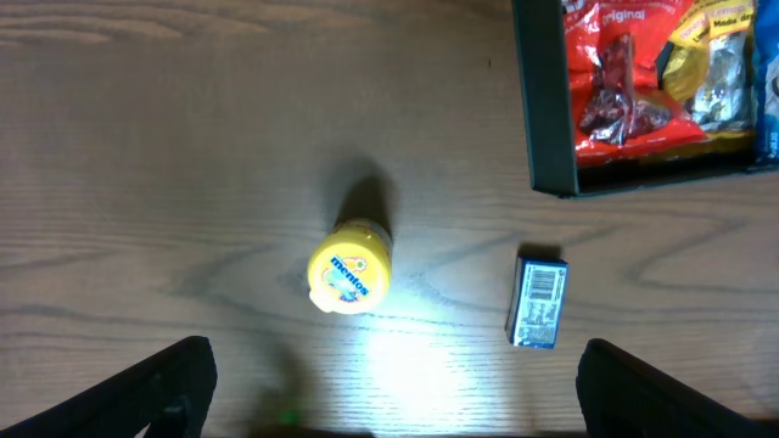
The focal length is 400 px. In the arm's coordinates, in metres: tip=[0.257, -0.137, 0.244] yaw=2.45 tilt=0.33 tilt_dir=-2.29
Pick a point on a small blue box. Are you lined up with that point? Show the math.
Small blue box: pixel (542, 275)
Spot straight below the gripper: (389, 220)
Offset right in the image: about 0.127 m
Offset up in the image: about -0.043 m
Image right, in the arm's axes = (cos(yaw), sin(yaw)) = (cos(2.45), sin(2.45)) = (-0.770, 0.638)
Image up, in the arm's axes = (-sin(yaw), cos(yaw)) = (-0.638, -0.770)
Move = offset right * image right + offset up * image up = 0.127 * (-0.770, 0.638) + (-0.043) * (-0.638, -0.770) = (-0.070, 0.114) m
Goal = tip + move = (0.257, -0.137) + (-0.070, 0.114) = (0.187, -0.023) m
Distance to move = sqrt((-0.070)^2 + 0.114^2) = 0.134 m
Lined up (within 0.02 m)? 0.134 >= 0.02, so no
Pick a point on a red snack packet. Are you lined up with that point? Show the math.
Red snack packet: pixel (631, 121)
Spot straight below the gripper: (389, 220)
Offset right in the image: about 0.172 m
Offset up in the image: about 0.080 m
Image right, in the arm's axes = (cos(yaw), sin(yaw)) = (cos(2.45), sin(2.45)) = (-0.770, 0.638)
Image up, in the arm's axes = (-sin(yaw), cos(yaw)) = (-0.638, -0.770)
Move = offset right * image right + offset up * image up = 0.172 * (-0.770, 0.638) + 0.080 * (-0.638, -0.770) = (-0.183, 0.048) m
Goal = tip + move = (0.257, -0.137) + (-0.183, 0.048) = (0.074, -0.089) m
Distance to move = sqrt((-0.183)^2 + 0.048^2) = 0.189 m
Lined up (within 0.02 m)? 0.189 >= 0.02, so no
